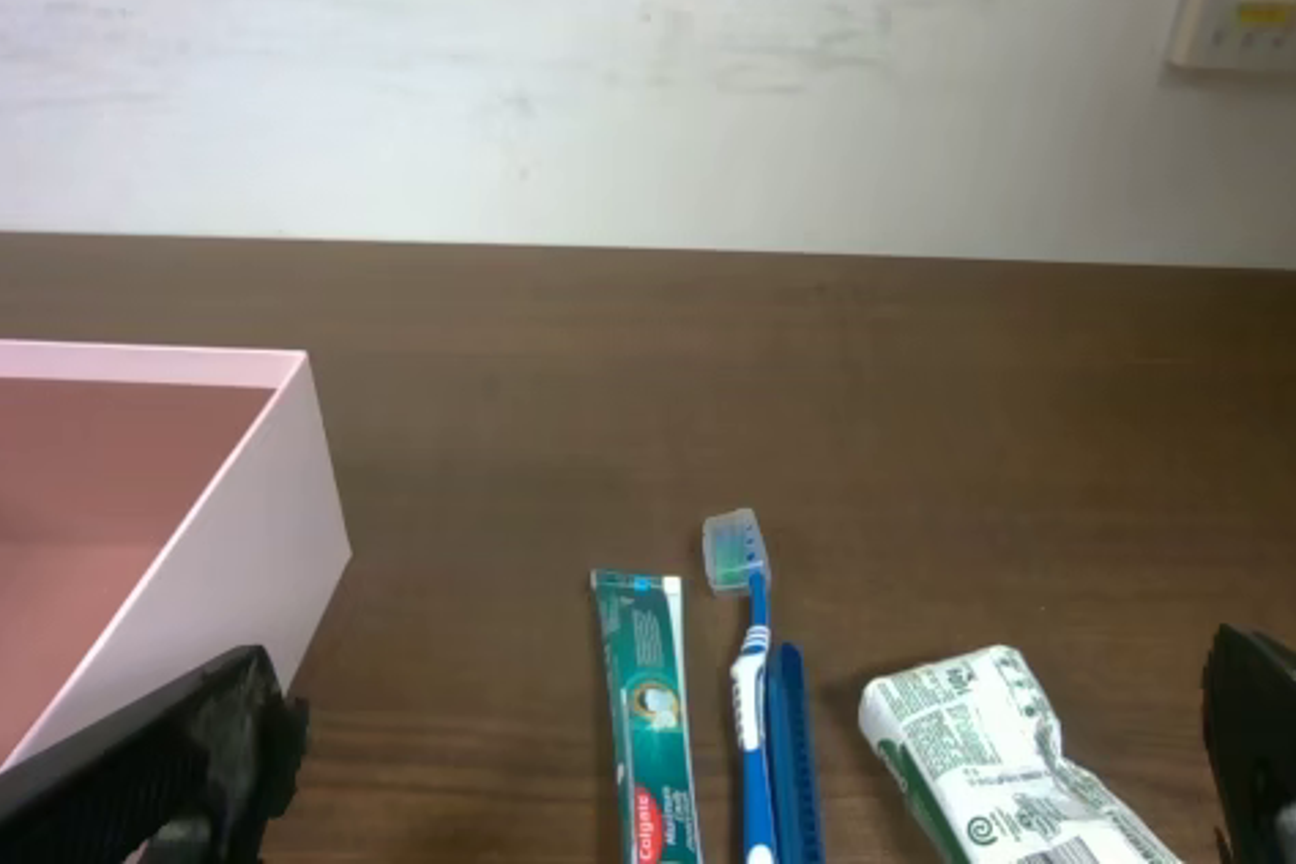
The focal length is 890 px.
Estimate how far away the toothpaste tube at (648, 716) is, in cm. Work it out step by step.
Real size ≈ 2.2 cm
Edge pixels: (615, 719), (686, 713)
Size in pixels = √((686 - 615)² + (719 - 713)²) = 71 px
Depth = focal length · real size / size in pixels = 890 · 2.2 / 71 = 27.6 cm
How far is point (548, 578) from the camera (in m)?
0.343
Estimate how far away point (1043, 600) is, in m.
0.344
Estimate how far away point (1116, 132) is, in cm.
59.8
